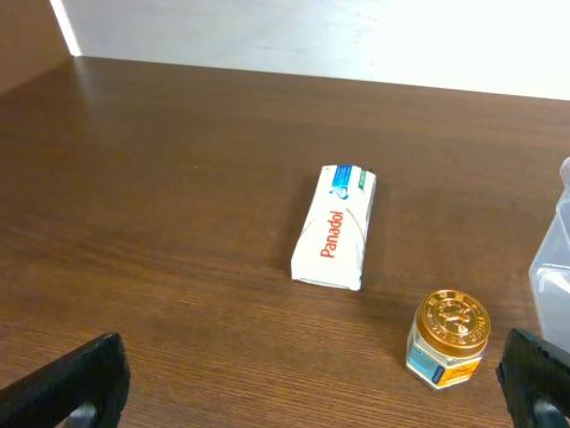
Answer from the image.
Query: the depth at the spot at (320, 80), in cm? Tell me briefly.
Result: It's about 57.9 cm away.
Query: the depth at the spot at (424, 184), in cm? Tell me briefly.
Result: It's about 38.0 cm away.
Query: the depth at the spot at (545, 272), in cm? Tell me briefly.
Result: It's about 27.7 cm away.
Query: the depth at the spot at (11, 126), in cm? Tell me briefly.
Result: It's about 49.8 cm away.
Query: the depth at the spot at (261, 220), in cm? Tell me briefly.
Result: It's about 35.1 cm away.
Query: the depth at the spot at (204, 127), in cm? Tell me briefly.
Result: It's about 48.2 cm away.
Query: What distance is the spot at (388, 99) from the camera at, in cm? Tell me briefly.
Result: I'd say 52.8 cm.
